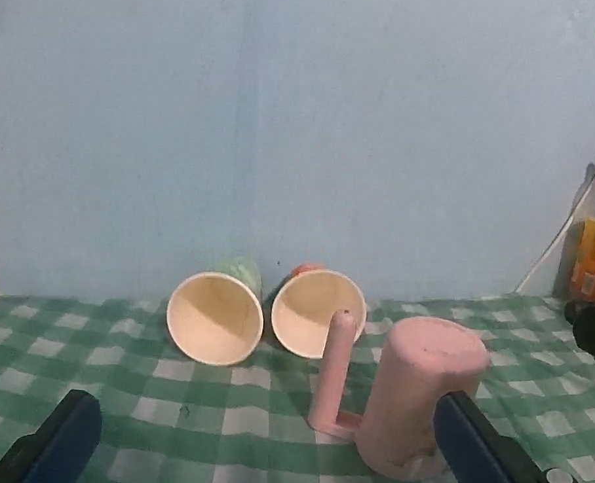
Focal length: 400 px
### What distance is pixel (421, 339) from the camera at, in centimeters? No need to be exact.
Roughly 23 centimeters.

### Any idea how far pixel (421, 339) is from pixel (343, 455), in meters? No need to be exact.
Roughly 0.10 meters.

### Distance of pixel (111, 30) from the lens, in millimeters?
Roughly 374 millimeters.

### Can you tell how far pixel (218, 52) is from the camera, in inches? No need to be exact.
Roughly 16 inches.

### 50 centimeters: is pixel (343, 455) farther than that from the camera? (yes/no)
No.

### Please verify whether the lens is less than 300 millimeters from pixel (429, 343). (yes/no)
Yes.

